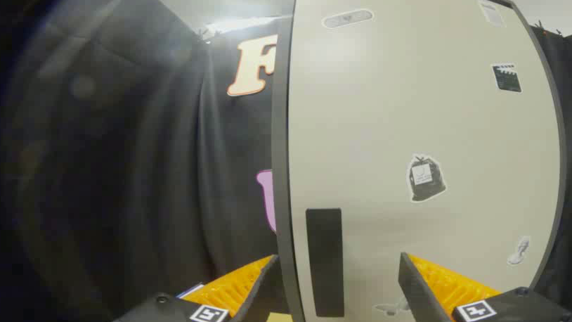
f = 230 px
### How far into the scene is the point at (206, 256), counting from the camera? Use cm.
79.0 cm

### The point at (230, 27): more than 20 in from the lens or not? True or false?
true

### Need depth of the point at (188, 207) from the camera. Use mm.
782 mm

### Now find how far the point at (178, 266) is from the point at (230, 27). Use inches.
46.0 in

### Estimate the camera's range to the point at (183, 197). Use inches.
30.6 in

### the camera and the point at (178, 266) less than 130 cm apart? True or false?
true

